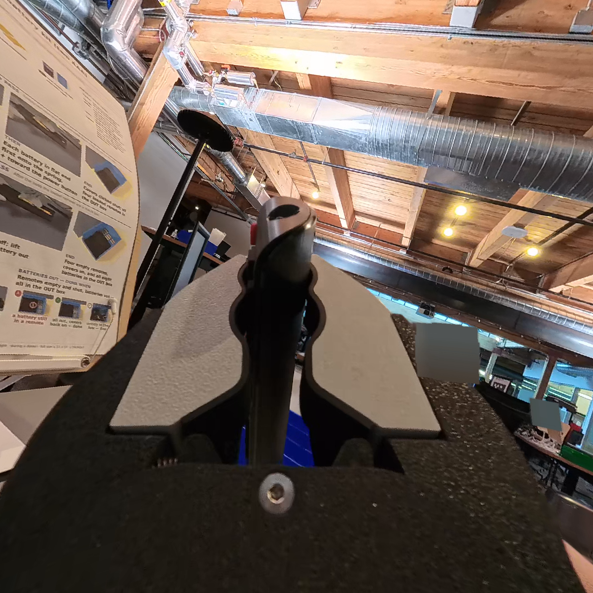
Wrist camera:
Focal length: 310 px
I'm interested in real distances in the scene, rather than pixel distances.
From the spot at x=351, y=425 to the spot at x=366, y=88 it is 389.1 centimetres.
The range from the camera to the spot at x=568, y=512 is 333.5 centimetres.
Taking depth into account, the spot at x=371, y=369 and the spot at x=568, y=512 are 469.1 centimetres apart.
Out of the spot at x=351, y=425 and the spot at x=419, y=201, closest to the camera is the spot at x=351, y=425.
